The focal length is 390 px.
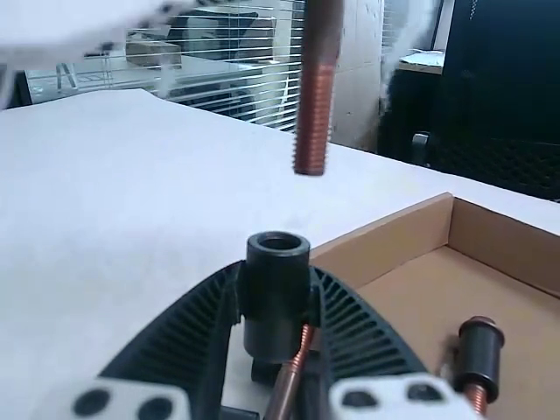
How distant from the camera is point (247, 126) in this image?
550mm

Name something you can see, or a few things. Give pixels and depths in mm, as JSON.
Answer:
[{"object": "black sleeve", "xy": [276, 255], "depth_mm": 118}]

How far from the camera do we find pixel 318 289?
0.394 feet

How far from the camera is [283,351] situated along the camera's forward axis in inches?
5.01

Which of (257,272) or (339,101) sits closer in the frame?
(257,272)

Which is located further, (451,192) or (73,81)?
(73,81)

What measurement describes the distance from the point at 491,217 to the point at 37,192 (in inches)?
14.02

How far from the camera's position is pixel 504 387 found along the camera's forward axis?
18.3cm

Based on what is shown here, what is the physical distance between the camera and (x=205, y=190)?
14.15 inches

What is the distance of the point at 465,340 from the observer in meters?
0.191

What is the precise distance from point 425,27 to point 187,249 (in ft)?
5.818

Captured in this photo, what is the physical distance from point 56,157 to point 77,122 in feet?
0.433

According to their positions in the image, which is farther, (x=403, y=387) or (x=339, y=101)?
(x=339, y=101)

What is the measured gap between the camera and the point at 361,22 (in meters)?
1.132

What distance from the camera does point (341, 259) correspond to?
0.709ft

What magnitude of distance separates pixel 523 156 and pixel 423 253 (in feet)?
1.698

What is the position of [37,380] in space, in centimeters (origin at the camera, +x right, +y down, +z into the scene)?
(-11.5, 7.7, 17.9)

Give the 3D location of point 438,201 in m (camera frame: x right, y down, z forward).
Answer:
(0.099, -0.006, 0.265)
